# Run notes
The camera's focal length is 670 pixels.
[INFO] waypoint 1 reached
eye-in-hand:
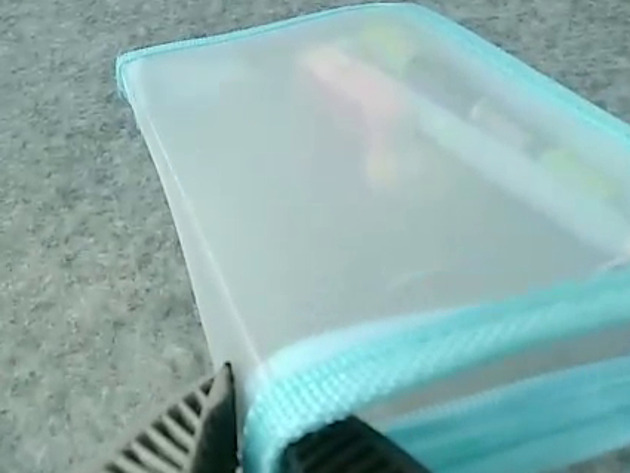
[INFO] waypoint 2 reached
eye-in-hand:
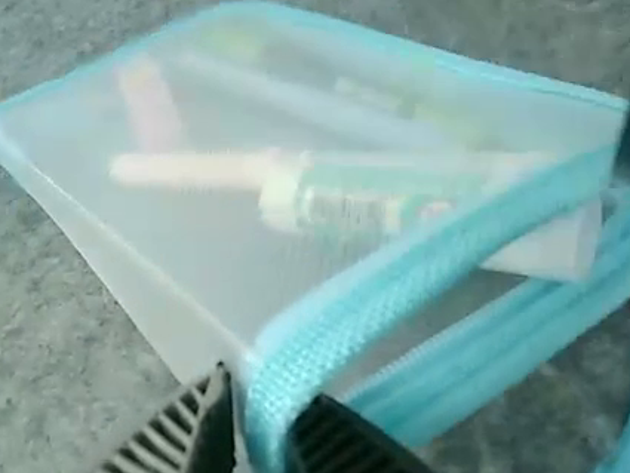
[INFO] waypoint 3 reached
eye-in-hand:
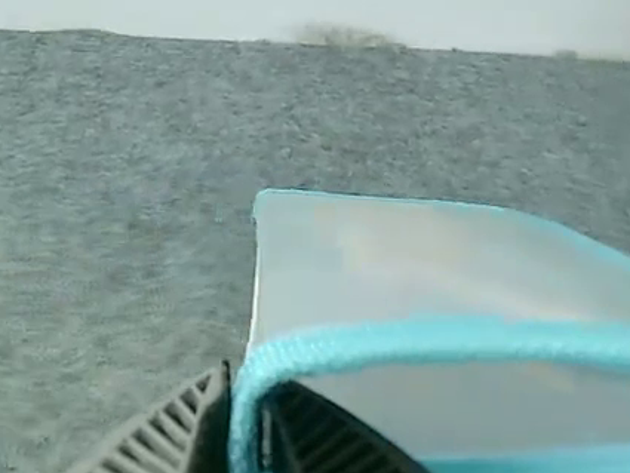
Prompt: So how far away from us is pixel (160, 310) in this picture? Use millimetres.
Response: Looks like 262 millimeters.

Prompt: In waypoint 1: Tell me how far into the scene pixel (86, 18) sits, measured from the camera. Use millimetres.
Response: Estimated at 312 millimeters.

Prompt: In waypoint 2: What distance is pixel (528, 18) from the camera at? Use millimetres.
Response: The camera is 247 millimeters from pixel (528, 18).

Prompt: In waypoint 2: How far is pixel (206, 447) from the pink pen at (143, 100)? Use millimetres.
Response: Just about 166 millimeters.

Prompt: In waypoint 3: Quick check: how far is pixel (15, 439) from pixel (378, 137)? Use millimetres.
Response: Somewhere around 221 millimeters.

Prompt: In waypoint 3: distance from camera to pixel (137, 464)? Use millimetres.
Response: The depth is 96 millimeters.

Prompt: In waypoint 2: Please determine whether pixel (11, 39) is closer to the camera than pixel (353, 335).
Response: No

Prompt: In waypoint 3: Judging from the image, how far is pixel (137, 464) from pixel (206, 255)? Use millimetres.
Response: Estimated: 191 millimeters.

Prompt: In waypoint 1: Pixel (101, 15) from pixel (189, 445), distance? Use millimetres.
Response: Just about 261 millimeters.

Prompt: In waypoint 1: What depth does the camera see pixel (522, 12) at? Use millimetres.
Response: Looks like 274 millimeters.

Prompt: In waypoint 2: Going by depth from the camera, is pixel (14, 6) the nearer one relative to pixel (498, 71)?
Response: No

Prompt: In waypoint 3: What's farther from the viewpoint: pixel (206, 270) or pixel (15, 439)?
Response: Looks like pixel (206, 270).

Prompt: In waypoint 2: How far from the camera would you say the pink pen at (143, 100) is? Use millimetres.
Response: Close to 240 millimeters.

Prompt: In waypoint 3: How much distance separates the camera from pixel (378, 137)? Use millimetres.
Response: About 351 millimeters.

